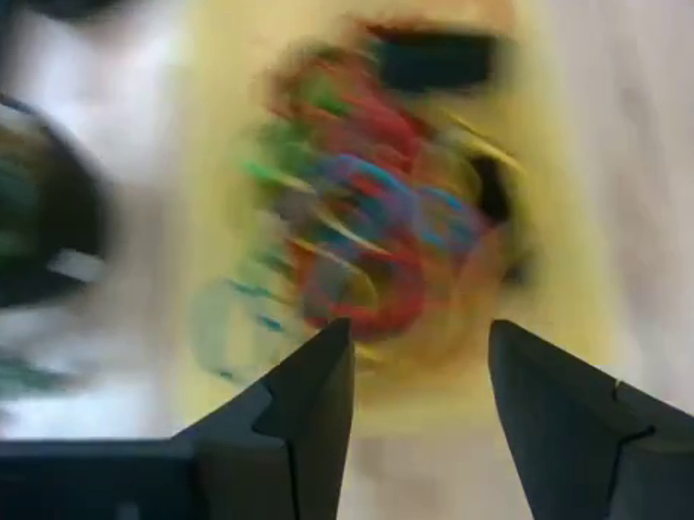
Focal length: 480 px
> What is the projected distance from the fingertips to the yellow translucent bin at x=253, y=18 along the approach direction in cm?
Roughly 20.8cm
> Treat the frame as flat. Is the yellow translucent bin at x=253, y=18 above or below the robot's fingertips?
Above
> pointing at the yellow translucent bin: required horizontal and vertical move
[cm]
8.3cm left and 9.0cm up
